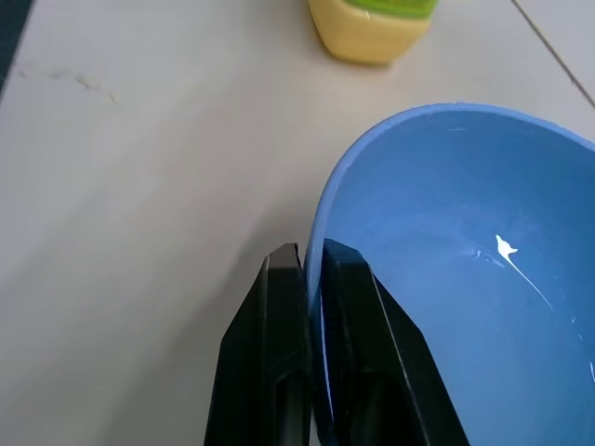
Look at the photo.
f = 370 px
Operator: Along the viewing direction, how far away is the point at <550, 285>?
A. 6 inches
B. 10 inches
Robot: A.
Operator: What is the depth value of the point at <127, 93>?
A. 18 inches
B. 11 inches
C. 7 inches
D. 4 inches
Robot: C.
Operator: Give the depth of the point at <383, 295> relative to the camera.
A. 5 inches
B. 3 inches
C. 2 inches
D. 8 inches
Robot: B.
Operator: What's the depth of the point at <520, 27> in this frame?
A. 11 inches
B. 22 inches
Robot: A.
